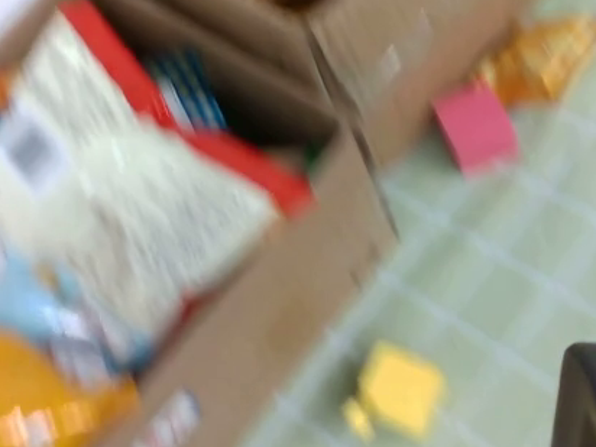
**Question:** In this picture, how far from the camera is pixel (x=398, y=87)?
a) 0.804 m
b) 0.285 m
c) 0.170 m
d) 0.479 m
**Answer:** d

**Question:** For the log: distance between pixel (x=590, y=421) and pixel (x=398, y=87)?
a) 0.395 m
b) 0.700 m
c) 0.223 m
d) 1.241 m
**Answer:** a

**Question:** Using depth, how far is pixel (x=507, y=282) from pixel (x=25, y=253)?
a) 0.266 m
b) 0.563 m
**Answer:** a

**Question:** What's the z-distance of pixel (x=288, y=290) from the camera?
a) 0.429 m
b) 0.720 m
**Answer:** a

**Question:** distance from pixel (x=159, y=48) to pixel (x=349, y=206)?
a) 0.144 m
b) 0.066 m
c) 0.014 m
d) 0.030 m
**Answer:** a

